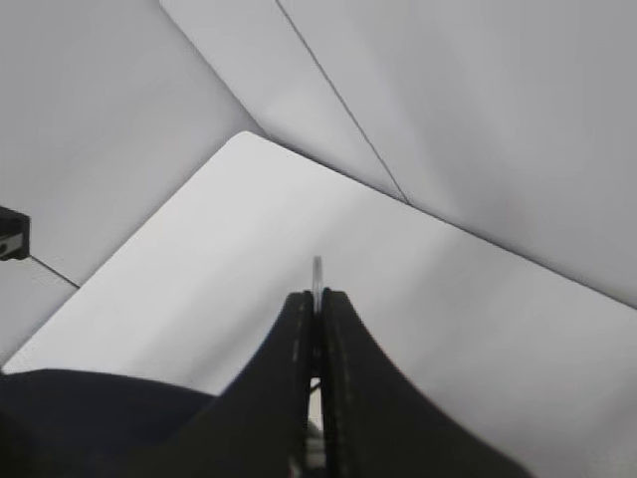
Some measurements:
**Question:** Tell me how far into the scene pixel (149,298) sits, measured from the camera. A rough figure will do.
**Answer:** Approx. 58 cm.

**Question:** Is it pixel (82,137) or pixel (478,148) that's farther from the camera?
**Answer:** Pixel (82,137).

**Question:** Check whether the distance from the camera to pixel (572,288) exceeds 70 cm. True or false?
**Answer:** False.

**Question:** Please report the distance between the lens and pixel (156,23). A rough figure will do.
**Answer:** Approx. 64 cm.

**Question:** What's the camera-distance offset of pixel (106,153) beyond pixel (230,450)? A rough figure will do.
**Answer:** Approx. 60 cm.

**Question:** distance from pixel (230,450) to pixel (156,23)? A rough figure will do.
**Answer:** Approx. 68 cm.

